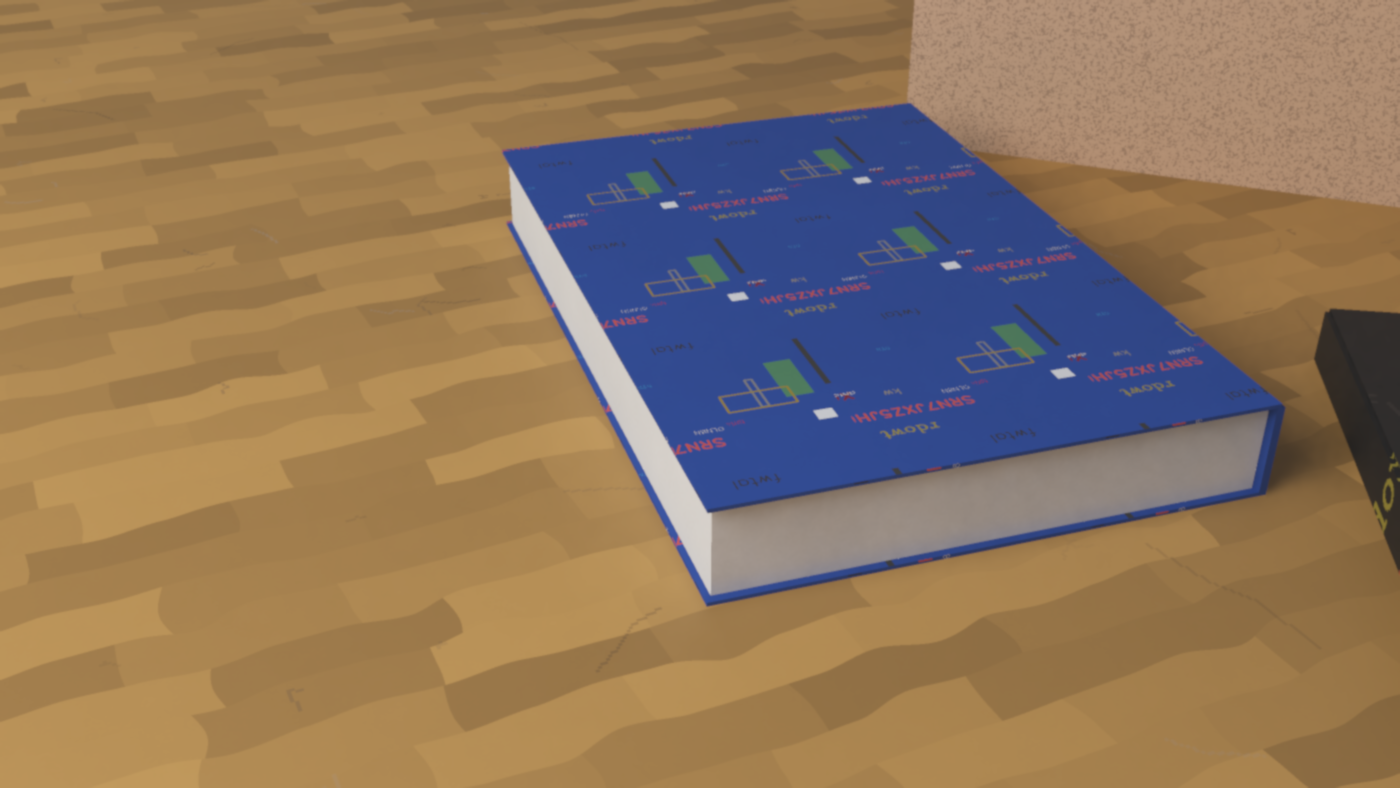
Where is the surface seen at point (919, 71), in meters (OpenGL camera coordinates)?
(0.072, 0.106, -0.520)

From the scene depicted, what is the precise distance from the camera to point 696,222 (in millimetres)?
420

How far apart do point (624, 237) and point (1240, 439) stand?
0.528 feet

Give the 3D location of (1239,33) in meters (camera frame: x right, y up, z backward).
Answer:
(0.164, 0.109, -0.480)

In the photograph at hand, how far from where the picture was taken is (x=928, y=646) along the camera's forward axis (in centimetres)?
30.8

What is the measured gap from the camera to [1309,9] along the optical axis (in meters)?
0.470

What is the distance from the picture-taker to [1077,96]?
50.6 centimetres

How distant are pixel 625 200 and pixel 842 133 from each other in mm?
81

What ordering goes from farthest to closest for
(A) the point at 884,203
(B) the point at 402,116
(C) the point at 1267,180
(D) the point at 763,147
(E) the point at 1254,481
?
(B) the point at 402,116 > (C) the point at 1267,180 > (D) the point at 763,147 > (A) the point at 884,203 > (E) the point at 1254,481

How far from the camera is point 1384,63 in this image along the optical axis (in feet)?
1.542

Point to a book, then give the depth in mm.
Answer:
(867, 350), 360 mm

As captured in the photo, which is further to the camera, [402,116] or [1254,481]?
[402,116]

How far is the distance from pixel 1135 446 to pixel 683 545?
0.098m

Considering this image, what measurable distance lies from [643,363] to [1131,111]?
0.226 metres

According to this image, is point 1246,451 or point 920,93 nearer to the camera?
point 1246,451

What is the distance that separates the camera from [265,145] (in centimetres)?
52.8

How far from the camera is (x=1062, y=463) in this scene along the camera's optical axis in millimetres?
332

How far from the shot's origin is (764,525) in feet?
1.033
